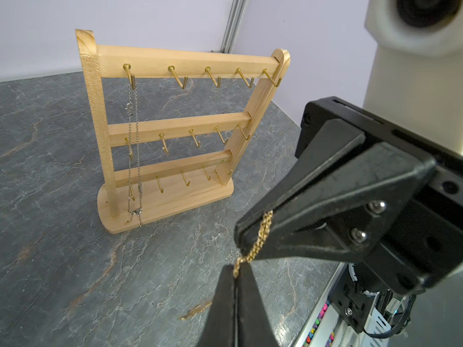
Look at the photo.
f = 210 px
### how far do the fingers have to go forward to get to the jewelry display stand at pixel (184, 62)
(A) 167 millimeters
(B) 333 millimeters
A

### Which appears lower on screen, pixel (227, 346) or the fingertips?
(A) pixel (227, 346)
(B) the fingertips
A

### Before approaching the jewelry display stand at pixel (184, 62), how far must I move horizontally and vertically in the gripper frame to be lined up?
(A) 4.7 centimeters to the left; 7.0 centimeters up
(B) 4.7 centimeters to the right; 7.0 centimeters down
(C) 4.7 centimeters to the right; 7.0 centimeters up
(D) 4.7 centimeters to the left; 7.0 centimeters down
A

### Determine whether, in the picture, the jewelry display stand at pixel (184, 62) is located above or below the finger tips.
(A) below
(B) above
B

